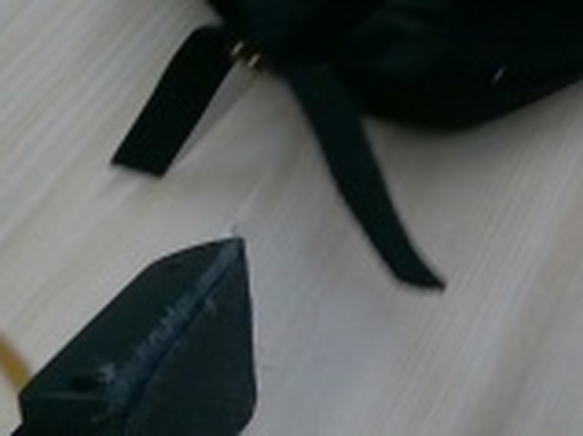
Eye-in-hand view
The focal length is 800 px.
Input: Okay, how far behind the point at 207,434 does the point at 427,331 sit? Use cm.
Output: The point at 427,331 is 13.7 cm farther back.
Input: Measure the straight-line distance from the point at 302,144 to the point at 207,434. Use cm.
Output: About 18.6 cm, straight-line.
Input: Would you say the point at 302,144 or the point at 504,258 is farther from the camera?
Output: The point at 302,144, it's more distant.
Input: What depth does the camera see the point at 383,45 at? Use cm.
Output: Depth: 22.0 cm.
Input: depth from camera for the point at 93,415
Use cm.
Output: I'd say 7.0 cm.
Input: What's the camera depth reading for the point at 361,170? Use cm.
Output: It's about 20.6 cm away.
